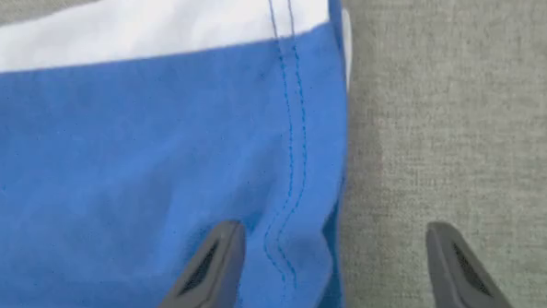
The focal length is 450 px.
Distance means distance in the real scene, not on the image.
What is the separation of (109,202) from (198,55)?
0.059 m

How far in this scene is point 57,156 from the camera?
0.583 feet

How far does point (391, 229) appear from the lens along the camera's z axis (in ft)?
0.412

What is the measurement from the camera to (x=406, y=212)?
0.413 feet

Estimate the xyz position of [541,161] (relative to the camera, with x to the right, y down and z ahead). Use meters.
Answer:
(0.075, 0.002, 0.119)

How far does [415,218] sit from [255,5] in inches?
3.50

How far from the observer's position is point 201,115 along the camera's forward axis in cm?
16.2

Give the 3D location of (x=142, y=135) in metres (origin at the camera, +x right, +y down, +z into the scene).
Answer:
(-0.045, -0.006, 0.170)

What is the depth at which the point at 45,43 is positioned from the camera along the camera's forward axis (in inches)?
7.19

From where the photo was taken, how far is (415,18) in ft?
0.469

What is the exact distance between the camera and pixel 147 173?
0.530 ft

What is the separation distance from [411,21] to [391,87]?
0.023m

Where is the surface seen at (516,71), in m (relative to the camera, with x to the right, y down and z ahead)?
(0.071, -0.025, 0.128)

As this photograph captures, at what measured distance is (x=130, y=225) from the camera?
159mm

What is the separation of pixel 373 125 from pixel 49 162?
0.119 metres

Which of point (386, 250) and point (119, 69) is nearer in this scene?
point (386, 250)

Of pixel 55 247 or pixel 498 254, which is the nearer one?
pixel 498 254

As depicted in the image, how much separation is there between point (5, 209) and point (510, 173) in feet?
0.566

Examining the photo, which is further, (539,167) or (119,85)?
(119,85)

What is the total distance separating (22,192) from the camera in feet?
0.581

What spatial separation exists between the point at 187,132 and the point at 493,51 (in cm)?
10.2
